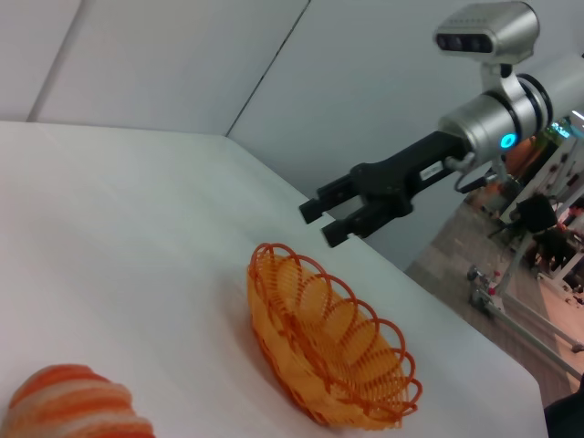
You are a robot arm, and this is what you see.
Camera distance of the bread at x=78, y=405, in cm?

22.0

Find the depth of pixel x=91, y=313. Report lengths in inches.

14.0

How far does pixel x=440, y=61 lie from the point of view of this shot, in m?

0.814

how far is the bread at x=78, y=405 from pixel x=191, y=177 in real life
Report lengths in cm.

45.4

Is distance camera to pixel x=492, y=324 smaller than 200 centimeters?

No.

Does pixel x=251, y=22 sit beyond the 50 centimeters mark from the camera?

Yes.

